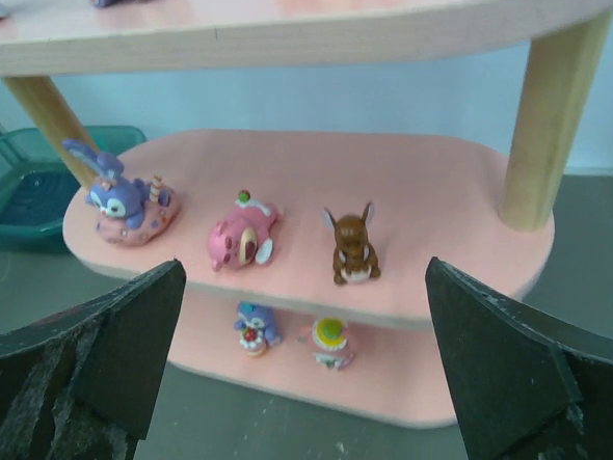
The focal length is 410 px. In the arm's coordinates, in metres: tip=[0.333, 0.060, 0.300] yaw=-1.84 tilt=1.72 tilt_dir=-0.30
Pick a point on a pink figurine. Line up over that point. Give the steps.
Pink figurine: pixel (328, 340)
Going straight down, the gripper lands at: (338, 385)
Error right in the image ≈ -0.017 m
Error up in the image ≈ 0.092 m
Image right, in the arm's axes = (cos(yaw), sin(yaw)) = (cos(-1.84), sin(-1.84)) = (-0.266, -0.964)
Image up, in the arm's axes = (-sin(yaw), cos(yaw)) = (0.964, -0.266)
Move = error right × image right + error up × image up = -0.017 × (-0.266, -0.964) + 0.092 × (0.964, -0.266) = (0.093, -0.008) m
Goal = tip + move = (0.333, 0.060) + (0.093, -0.008) = (0.426, 0.052) m
Distance to move = √(0.093² + (-0.008)²) = 0.093 m
Lined up before moving (within 0.02 m)? 0.093 ≥ 0.02, so no
